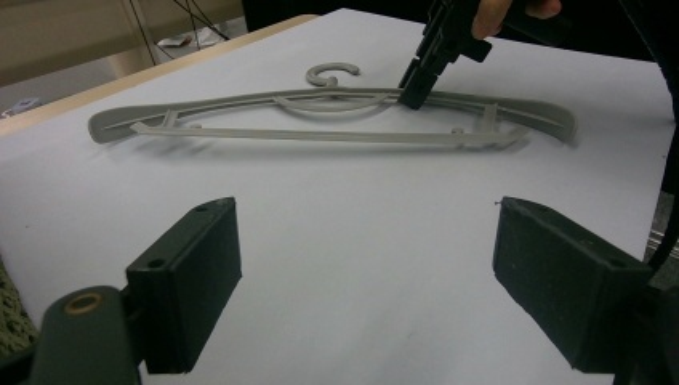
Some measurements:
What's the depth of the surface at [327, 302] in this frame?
Close to 7.7 in.
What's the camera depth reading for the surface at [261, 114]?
It's about 14.0 in away.
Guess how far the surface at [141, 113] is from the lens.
The depth is 12.8 in.
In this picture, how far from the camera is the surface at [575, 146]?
The camera is 12.1 in from the surface at [575, 146].
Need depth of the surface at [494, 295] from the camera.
Estimated at 7.8 in.
